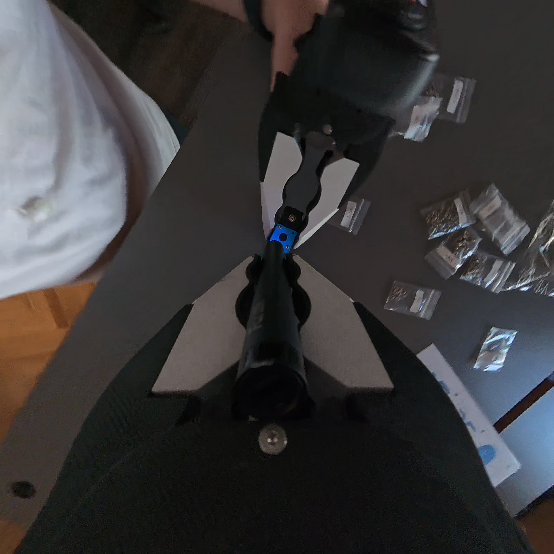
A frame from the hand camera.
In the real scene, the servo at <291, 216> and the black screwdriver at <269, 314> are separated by 17.7 cm, point to point.
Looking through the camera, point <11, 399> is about 148.8 cm away.
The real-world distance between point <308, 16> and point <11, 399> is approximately 237.9 cm.
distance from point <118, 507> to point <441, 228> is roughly 34.7 cm
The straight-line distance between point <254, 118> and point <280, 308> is 25.4 cm.
